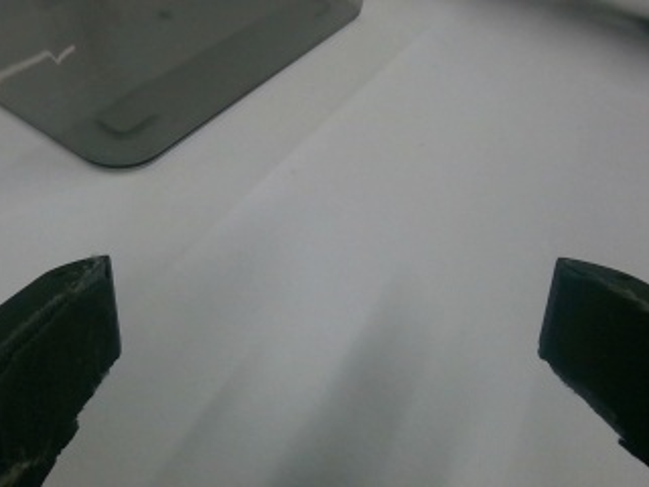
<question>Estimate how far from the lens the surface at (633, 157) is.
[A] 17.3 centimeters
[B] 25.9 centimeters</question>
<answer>[B] 25.9 centimeters</answer>
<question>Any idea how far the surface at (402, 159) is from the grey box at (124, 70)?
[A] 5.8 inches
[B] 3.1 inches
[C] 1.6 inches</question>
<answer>[A] 5.8 inches</answer>
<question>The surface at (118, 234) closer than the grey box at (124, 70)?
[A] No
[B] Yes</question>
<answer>[B] Yes</answer>
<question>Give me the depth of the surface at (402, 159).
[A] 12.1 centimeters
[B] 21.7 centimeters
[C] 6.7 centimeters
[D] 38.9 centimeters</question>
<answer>[B] 21.7 centimeters</answer>
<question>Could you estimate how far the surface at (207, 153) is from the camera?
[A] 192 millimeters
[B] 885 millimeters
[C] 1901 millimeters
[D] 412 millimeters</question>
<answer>[A] 192 millimeters</answer>
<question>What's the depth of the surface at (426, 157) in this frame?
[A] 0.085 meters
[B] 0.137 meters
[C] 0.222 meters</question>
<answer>[C] 0.222 meters</answer>
